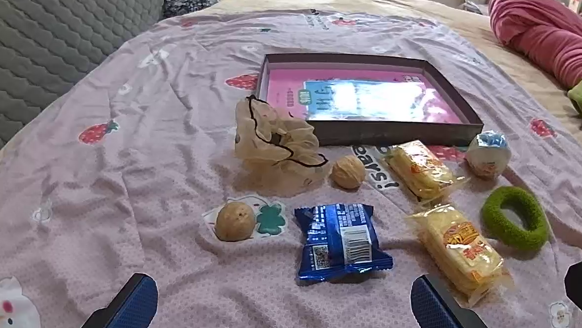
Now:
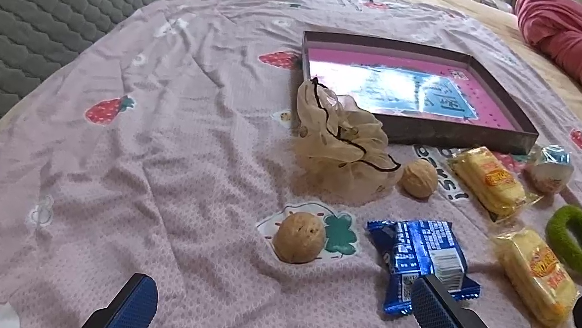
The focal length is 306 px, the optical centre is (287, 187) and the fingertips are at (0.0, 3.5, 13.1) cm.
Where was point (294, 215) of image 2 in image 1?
[228, 204]
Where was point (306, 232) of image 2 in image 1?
[236, 215]
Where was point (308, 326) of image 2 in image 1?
[232, 287]
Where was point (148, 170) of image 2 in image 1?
[126, 177]
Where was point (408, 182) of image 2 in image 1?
[336, 175]
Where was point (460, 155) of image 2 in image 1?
[394, 150]
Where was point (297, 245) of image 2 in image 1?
[228, 226]
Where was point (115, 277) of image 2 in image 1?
[95, 256]
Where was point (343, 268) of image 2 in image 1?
[266, 244]
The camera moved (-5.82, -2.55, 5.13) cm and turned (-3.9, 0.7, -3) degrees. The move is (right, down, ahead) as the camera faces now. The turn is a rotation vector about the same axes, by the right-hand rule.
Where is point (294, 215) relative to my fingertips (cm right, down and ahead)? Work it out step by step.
In image 1: (228, 204)
Lens distortion: small
Corrected for the turn = (228, 204) rotated by (3.9, -0.7, 3) degrees = (224, 180)
Shift in x = 224 − 294 = -70 px
Pixels from centre = 224 − 287 = -63 px
Depth = (focal length × move right − pixels from centre × move ahead) ÷ shift = (306 × (-5.82) − (-63) × 5.13) ÷ (-70) = (-1780.92 − (-323.19)) ÷ (-70) = -1457.73 ÷ (-70) = 20.8 cm
Right of the camera = (x − centre x) × depth ÷ focal length = (294 − 287) × 20.8 ÷ 306 = 0.5 cm
Down from the camera = (y − centre y) × depth ÷ focal length = (215 − 187) × 20.8 ÷ 306 = 1.9 cm
Offset = (right, down, depth) − fingertips = (0.5, 1.9, 20.8) − (0.0, 3.5, 13.1) = (0.5, -1.6, 7.7) cm
Between the fingers? no
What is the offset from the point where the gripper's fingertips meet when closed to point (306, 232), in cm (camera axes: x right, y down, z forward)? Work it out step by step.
In image 1: (236, 215)
Lens distortion: small
Corrected for the turn = (236, 215) rotated by (3.9, -0.7, 3) degrees = (231, 191)
Shift in x = 231 − 306 = -75 px
Pixels from centre = 231 − 287 = -56 px
Depth = (focal length × move right − pixels from centre × move ahead) ÷ shift = (306 × (-5.82) − (-56) × 5.13) ÷ (-75) = (-1780.92 − (-287.28)) ÷ (-75) = -1493.64 ÷ (-75) = 19.9 cm
Right of the camera = (x − centre x) × depth ÷ focal length = (306 − 287) × 19.9 ÷ 306 = 1.2 cm
Down from the camera = (y − centre y) × depth ÷ focal length = (232 − 187) × 19.9 ÷ 306 = 2.9 cm
Offset = (right, down, depth) − fingertips = (1.2, 2.9, 19.9) − (0.0, 3.5, 13.1) = (1.2, -0.6, 6.8) cm
Between the fingers? no
